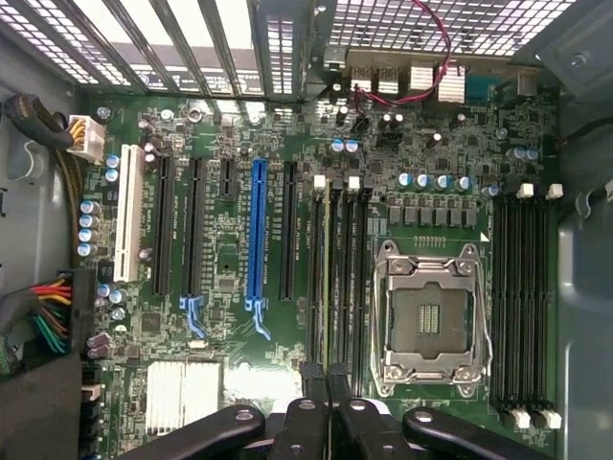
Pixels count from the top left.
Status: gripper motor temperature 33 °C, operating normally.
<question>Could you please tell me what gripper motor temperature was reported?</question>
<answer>33 °C</answer>
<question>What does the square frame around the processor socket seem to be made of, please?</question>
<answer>Silver-coloured metal</answer>
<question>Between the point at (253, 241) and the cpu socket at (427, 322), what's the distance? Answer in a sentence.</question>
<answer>A string stretched from the point at (253, 241) to the cpu socket at (427, 322) would measure 12.8 cm.</answer>
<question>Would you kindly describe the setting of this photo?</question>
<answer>It shows the inside of an open computer case with a green circuit board mounted in it.</answer>
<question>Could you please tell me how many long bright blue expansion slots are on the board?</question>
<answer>One</answer>
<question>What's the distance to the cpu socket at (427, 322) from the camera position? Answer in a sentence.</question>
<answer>The estimated depth of the cpu socket at (427, 322) from the camera is 25.2 cm.</answer>
